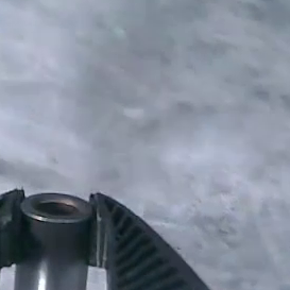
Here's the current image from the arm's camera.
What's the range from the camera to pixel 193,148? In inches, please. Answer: around 6.3 in
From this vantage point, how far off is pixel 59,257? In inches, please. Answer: around 4.5 in
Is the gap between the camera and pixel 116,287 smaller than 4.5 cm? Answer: no
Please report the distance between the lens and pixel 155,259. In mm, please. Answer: around 105 mm
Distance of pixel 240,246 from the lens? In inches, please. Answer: around 6.9 in
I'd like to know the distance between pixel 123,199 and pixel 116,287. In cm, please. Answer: around 6.8 cm
